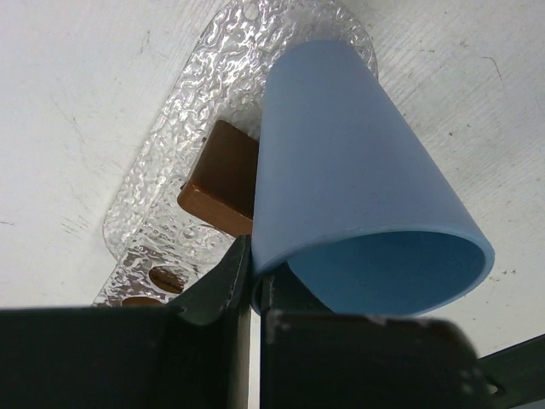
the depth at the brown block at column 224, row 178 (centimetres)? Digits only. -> 18.3
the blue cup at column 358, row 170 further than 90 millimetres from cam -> Yes
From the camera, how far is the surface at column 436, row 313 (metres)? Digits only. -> 0.350
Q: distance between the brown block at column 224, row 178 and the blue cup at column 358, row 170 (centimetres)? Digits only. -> 9.3
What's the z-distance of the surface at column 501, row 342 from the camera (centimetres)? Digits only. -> 37.4
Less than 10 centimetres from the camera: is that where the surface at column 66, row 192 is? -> No
